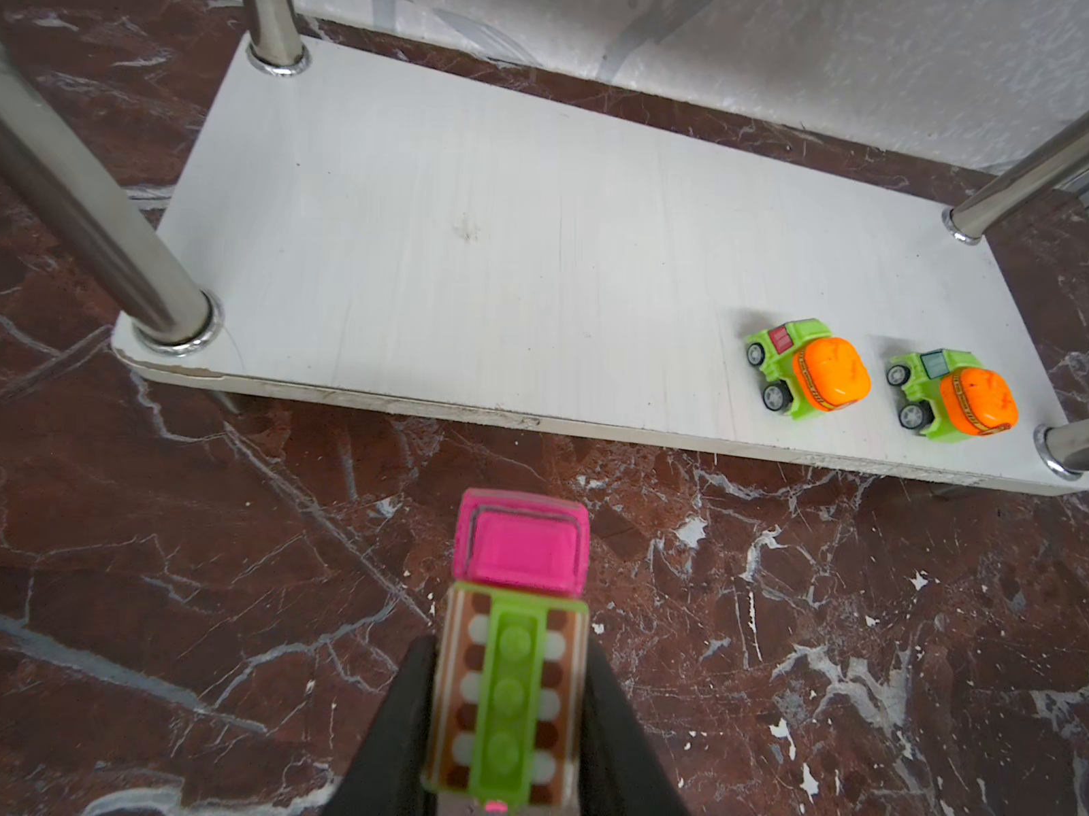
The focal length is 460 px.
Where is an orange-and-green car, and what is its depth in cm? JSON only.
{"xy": [811, 364], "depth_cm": 20.6}
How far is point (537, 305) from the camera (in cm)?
22.4
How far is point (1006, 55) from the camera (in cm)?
43.4
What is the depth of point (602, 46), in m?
0.420
